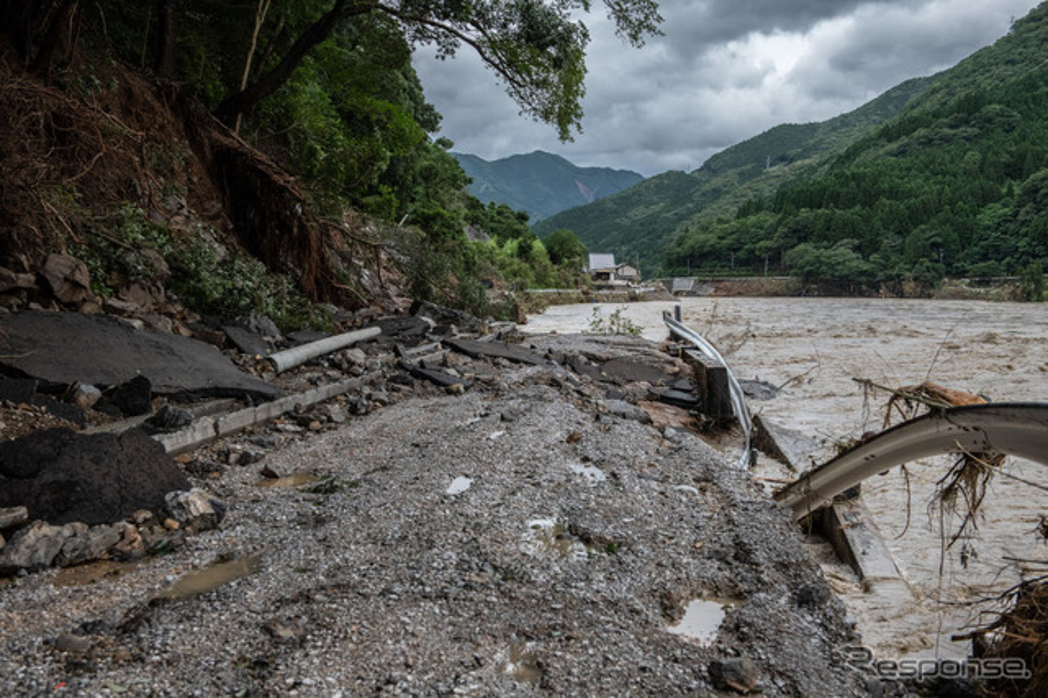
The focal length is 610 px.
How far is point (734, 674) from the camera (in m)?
2.219
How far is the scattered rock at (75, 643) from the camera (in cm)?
223.9
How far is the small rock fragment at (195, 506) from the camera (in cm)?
346.7
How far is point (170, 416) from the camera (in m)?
4.832
